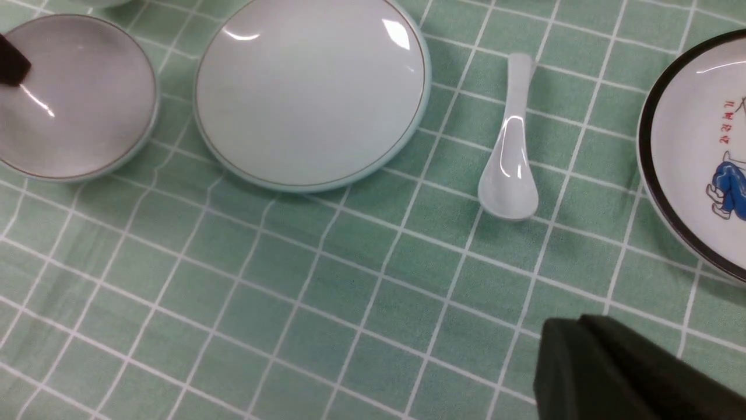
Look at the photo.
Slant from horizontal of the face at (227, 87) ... 8°
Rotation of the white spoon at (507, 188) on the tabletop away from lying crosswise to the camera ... 86°
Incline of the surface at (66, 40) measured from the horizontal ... 21°
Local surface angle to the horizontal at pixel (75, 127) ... 31°
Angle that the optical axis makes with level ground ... 70°
